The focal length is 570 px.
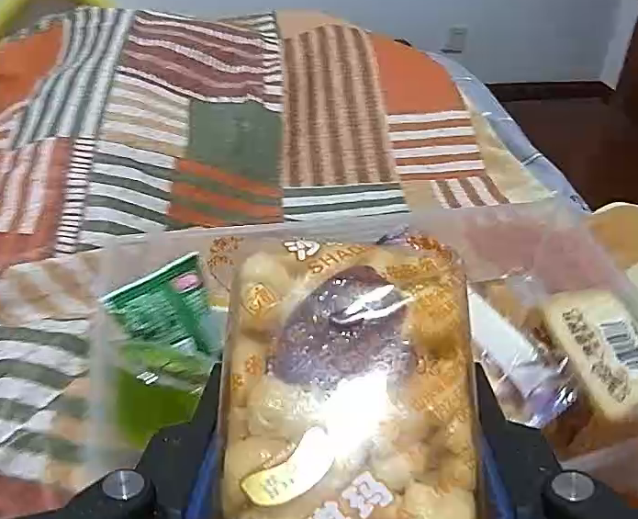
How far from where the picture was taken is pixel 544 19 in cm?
185.1

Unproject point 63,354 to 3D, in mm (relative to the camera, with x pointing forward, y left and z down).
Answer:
(287, 141, 53)

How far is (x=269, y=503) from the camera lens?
0.279 feet

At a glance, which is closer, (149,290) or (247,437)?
(247,437)

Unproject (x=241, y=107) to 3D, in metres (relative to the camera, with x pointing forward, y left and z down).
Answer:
(0.599, 0.086, -0.166)

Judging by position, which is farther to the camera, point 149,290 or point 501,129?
point 501,129

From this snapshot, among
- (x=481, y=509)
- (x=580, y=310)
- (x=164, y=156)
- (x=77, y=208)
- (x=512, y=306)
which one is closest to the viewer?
(x=481, y=509)

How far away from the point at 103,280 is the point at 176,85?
39.5cm

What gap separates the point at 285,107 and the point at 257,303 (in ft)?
1.802

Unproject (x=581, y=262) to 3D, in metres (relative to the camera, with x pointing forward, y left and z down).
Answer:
(0.286, -0.143, 0.002)

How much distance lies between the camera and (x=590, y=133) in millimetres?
1933

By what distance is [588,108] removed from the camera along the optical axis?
209.3cm

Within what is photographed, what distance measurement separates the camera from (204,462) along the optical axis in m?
0.086

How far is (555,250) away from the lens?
1.010ft

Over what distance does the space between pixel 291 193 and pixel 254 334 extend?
0.482 m

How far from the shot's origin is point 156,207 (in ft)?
1.606

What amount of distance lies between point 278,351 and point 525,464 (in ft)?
0.153

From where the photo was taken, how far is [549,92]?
6.850ft

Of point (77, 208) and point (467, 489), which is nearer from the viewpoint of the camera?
point (467, 489)

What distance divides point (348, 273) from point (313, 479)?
0.040m

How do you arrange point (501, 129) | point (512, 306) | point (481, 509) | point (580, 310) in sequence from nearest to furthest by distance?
point (481, 509) → point (580, 310) → point (512, 306) → point (501, 129)

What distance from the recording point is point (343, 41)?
0.704 m

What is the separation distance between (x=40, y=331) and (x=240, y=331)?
0.793 feet
